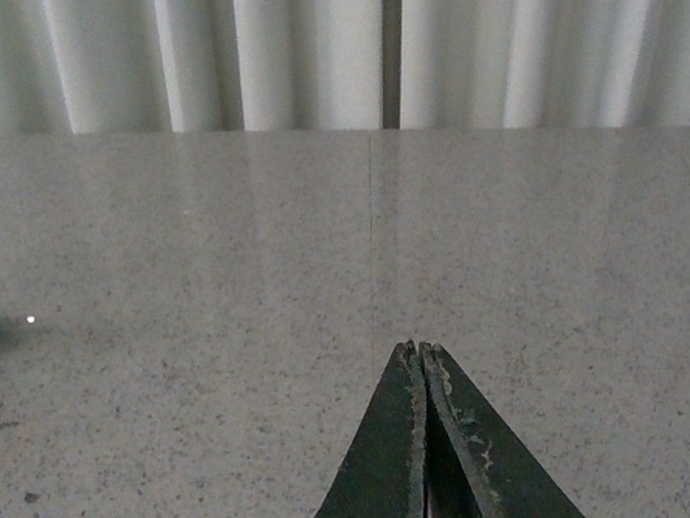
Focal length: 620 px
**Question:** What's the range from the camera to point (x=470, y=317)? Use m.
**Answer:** The depth is 0.397 m.

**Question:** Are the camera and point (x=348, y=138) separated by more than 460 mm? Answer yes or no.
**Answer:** yes

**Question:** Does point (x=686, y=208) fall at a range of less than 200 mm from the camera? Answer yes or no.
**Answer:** no

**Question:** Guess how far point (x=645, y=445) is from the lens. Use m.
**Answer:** Its depth is about 0.307 m.

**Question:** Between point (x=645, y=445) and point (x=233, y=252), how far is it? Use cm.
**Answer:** Somewhere around 29.9 cm.

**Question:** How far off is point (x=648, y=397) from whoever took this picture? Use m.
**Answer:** Roughly 0.335 m from the viewpoint.

